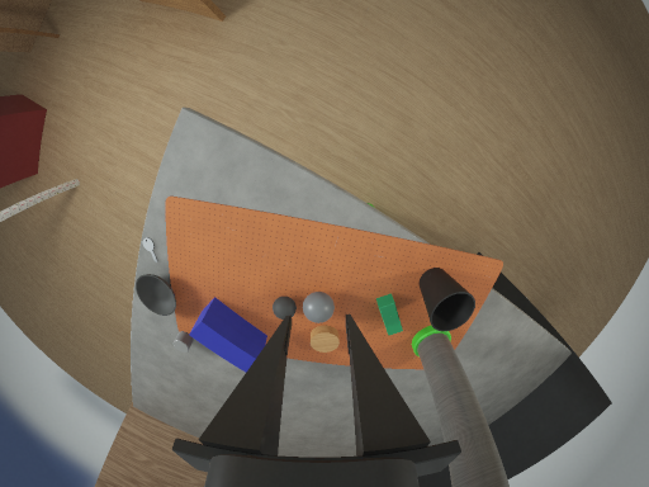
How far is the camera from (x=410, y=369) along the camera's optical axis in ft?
1.88

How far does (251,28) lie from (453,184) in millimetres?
1365

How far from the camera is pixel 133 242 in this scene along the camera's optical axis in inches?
56.26

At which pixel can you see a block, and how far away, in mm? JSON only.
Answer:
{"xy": [389, 313], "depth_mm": 447}

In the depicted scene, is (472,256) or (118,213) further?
(118,213)

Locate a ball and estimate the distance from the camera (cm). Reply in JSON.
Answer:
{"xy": [318, 307], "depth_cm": 41.5}

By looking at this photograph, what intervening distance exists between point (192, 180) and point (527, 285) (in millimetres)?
2285

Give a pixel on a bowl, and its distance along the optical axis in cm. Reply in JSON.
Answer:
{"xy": [156, 294], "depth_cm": 46.2}

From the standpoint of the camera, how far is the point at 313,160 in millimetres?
1256

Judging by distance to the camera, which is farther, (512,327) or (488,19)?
(488,19)

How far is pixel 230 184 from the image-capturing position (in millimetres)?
381

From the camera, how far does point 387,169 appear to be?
4.187ft

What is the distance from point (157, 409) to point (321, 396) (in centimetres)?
67.9

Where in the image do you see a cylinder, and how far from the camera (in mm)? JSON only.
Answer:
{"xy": [325, 339], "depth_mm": 483}

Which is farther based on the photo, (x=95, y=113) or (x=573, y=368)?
(x=95, y=113)

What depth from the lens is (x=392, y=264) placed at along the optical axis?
0.44 metres

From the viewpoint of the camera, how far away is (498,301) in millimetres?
490

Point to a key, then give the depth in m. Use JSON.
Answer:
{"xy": [150, 246], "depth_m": 0.419}

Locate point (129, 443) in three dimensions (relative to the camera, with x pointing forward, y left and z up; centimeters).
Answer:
(59.0, 76.2, -78.2)

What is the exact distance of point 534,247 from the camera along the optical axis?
1483mm

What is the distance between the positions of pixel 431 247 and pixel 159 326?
24.36 inches

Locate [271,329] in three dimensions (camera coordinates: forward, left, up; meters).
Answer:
(0.500, 0.107, -0.174)

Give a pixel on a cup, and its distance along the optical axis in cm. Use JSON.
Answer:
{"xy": [451, 307], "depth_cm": 41.5}
